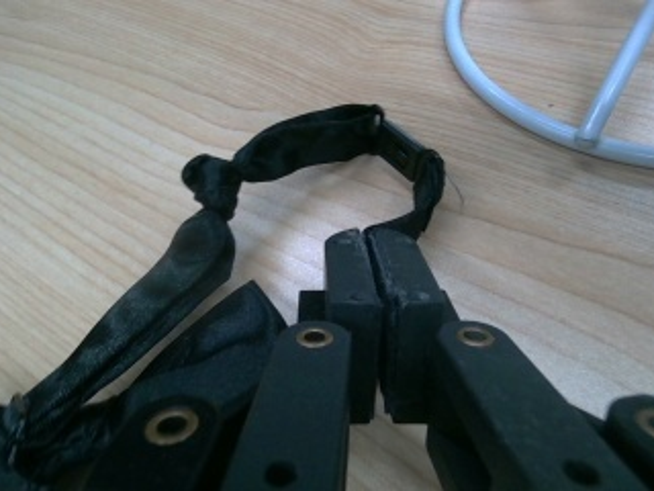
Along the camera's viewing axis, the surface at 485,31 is 155 mm out.
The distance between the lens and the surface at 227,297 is 97 mm.
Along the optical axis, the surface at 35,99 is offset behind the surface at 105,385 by 97 mm.
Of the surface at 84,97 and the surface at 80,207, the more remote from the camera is the surface at 84,97.
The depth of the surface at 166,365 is 93 mm.
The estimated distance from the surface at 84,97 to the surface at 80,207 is 60 mm.
